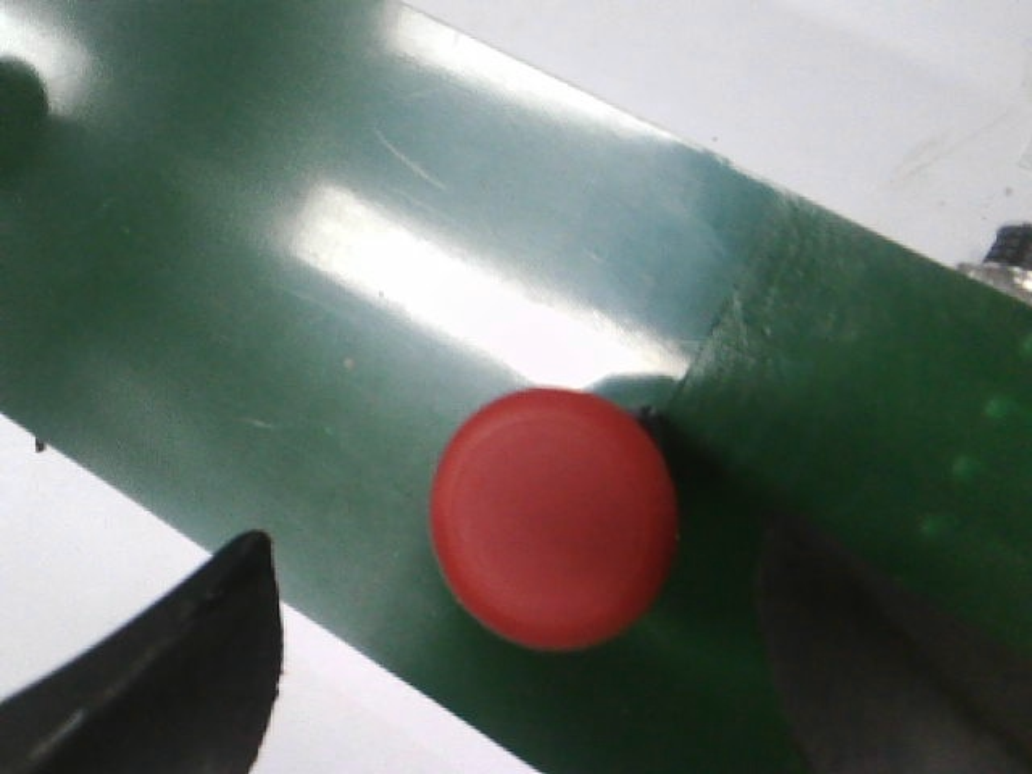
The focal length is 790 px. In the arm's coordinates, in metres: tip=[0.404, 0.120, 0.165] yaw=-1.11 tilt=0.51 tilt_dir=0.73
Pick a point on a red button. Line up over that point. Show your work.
Red button: at (553, 507)
Where the gripper would land: (542, 575)
Error right in the image ~ 0.002 m
Error up in the image ~ 0.010 m
Image right, in the arm's axes = (cos(yaw), sin(yaw)) = (cos(-1.11), sin(-1.11)) = (0.445, -0.896)
Image up, in the arm's axes = (-sin(yaw), cos(yaw)) = (0.896, 0.445)
Move = error right * image right + error up * image up = 0.002 * (0.445, -0.896) + 0.010 * (0.896, 0.445) = (0.010, 0.003) m
New position = tip + move = (0.404, 0.120) + (0.010, 0.003) = (0.414, 0.123) m
Length of the move = sqrt(0.010**2 + 0.003**2) = 0.010 m
Lined up before the move (within 0.02 m)? 0.010 < 0.02, so yes
